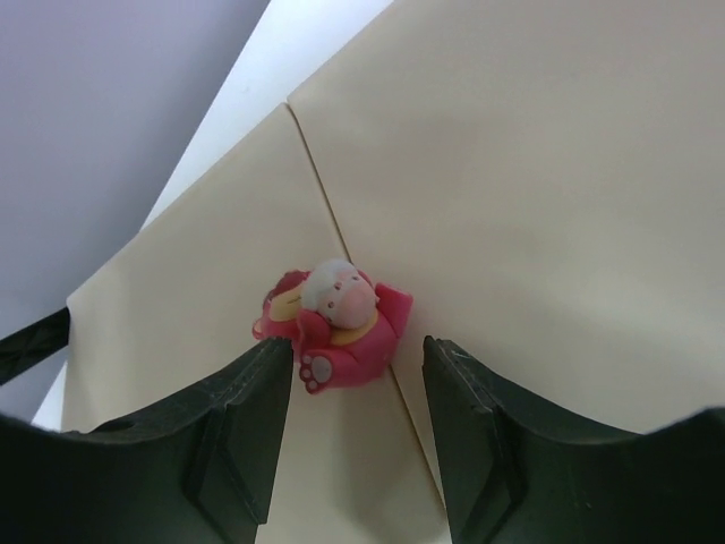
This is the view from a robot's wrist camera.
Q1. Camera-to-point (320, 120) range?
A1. It's roughly 23.9 centimetres from the lens.

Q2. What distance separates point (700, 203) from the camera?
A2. About 13.5 centimetres.

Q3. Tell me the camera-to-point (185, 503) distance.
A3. About 6.1 centimetres.

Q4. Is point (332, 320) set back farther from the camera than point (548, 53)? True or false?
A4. False

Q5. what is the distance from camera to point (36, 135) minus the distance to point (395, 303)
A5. My estimate is 17.3 centimetres.

